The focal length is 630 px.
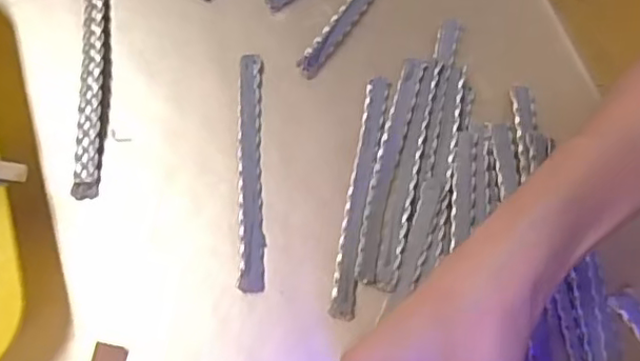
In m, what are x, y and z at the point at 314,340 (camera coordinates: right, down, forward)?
(-0.003, 0.084, 0.335)

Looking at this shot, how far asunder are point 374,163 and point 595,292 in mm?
139

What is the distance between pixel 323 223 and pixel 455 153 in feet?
0.282

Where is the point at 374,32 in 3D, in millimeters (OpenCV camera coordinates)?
(34, -94, 395)

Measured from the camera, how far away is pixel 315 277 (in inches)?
13.57

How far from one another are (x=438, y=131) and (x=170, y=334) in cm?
18.6

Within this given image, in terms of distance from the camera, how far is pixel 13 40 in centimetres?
38.2

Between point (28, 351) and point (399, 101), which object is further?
point (399, 101)

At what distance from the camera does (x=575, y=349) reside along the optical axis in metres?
0.328

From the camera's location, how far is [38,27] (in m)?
0.385

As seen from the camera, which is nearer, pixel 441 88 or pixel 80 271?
pixel 80 271

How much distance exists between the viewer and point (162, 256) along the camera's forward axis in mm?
344

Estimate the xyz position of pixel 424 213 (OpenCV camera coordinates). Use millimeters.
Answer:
(58, 18, 348)

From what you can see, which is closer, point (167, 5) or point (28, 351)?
point (28, 351)

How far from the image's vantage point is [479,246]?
267 mm

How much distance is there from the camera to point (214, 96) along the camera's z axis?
377 mm

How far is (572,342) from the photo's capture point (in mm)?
330

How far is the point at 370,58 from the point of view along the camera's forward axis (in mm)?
388

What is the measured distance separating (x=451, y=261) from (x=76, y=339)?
0.643 ft

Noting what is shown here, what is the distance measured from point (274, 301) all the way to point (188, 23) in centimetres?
17.8

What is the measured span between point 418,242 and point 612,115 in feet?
0.386
